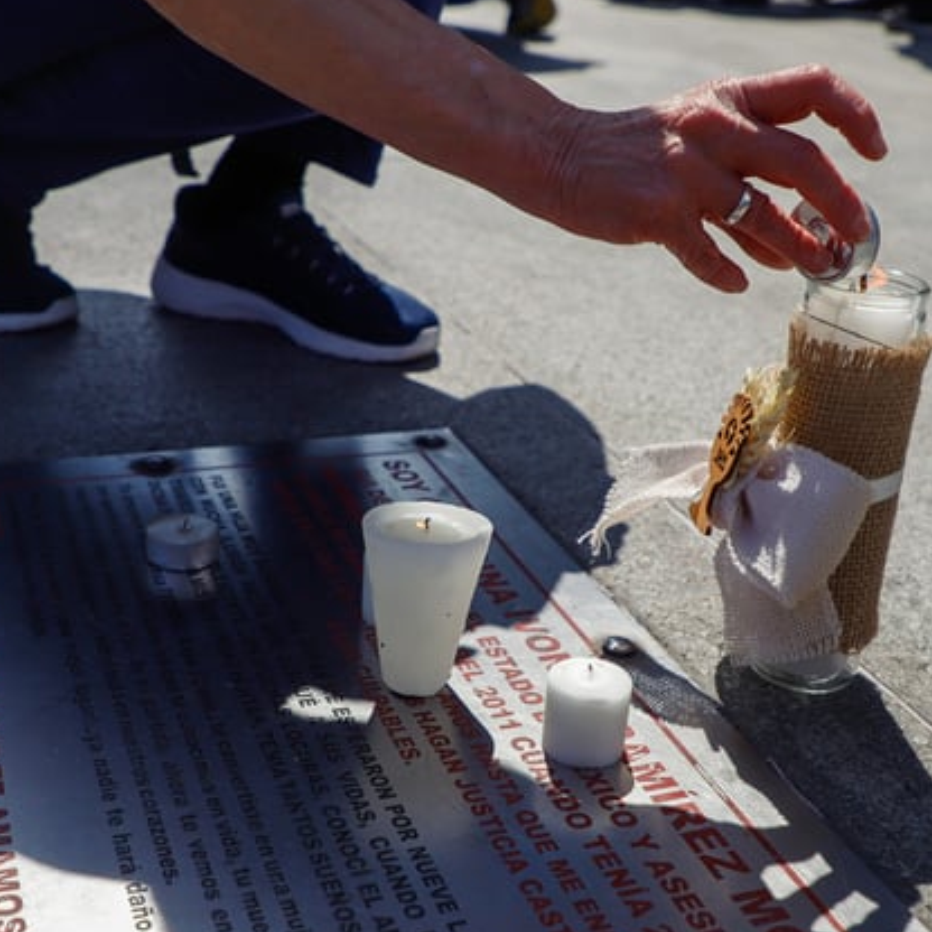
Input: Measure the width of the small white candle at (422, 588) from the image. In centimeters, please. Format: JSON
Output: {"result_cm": 5}
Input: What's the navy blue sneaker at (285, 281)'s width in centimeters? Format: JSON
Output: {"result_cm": 9}
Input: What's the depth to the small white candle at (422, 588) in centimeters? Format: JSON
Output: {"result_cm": 92}
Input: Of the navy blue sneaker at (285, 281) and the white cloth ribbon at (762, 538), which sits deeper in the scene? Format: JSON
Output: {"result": "navy blue sneaker"}
